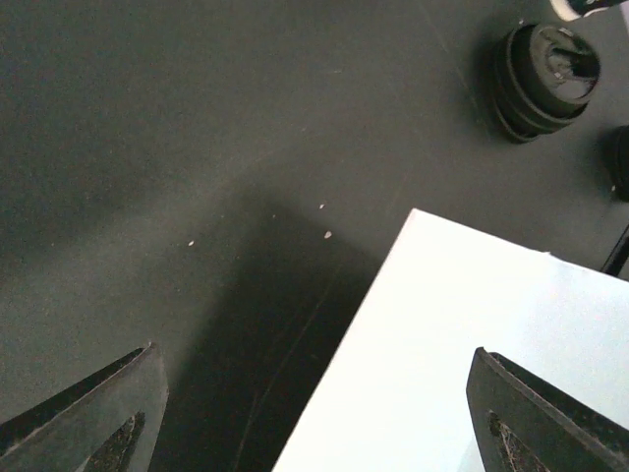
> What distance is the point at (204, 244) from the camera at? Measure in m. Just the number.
0.193
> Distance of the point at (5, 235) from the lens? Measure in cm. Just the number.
15.1
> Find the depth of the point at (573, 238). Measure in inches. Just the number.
14.8
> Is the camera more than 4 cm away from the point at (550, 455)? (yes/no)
Yes.
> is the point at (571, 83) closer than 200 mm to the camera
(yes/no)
No.
